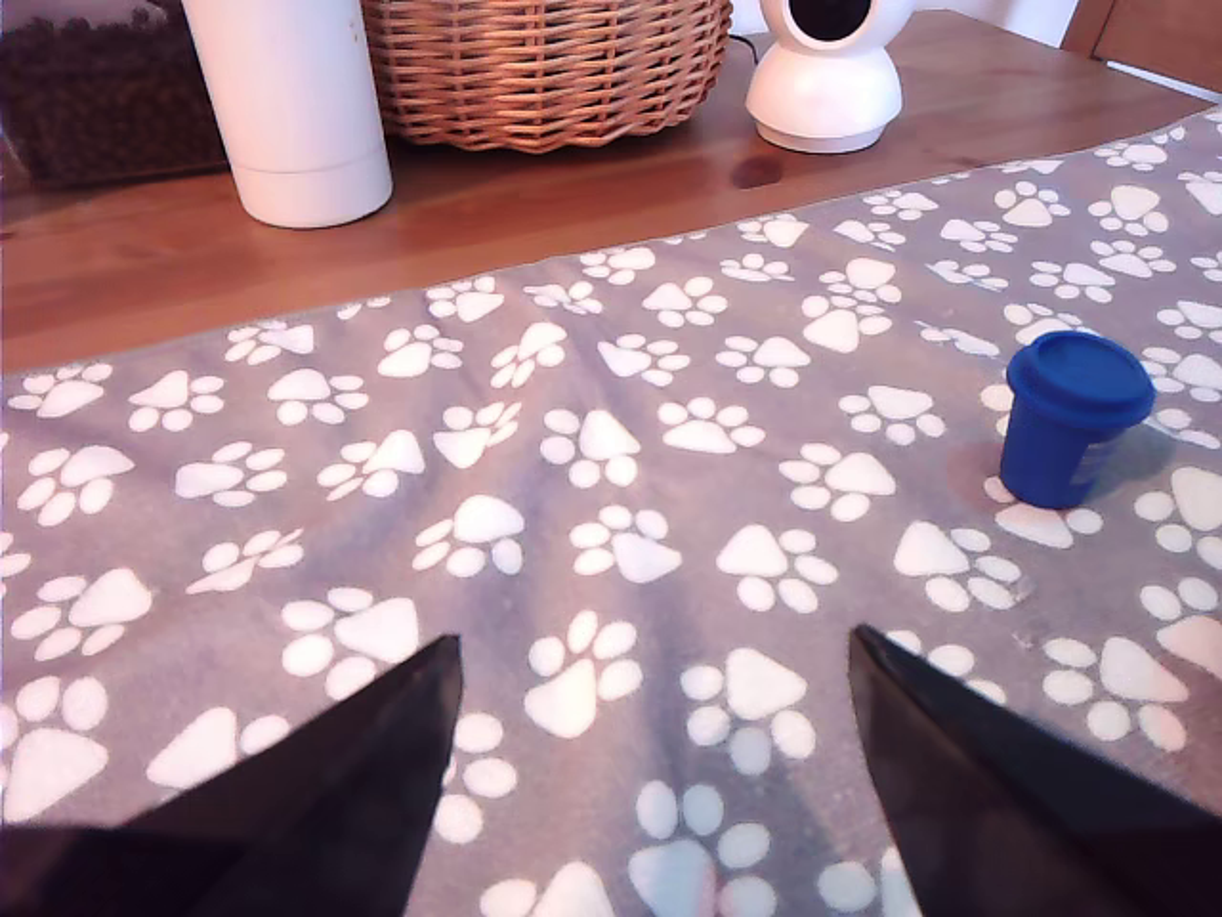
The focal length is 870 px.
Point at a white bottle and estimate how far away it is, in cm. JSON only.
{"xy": [291, 106], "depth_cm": 36.3}
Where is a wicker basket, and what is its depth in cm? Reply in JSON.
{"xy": [554, 67], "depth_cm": 42.3}
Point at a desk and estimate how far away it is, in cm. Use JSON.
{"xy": [573, 211], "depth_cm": 41.6}
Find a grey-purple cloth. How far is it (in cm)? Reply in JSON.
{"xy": [631, 478], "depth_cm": 26.7}
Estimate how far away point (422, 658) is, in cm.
12.1
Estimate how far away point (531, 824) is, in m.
0.184
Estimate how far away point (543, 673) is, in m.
0.213
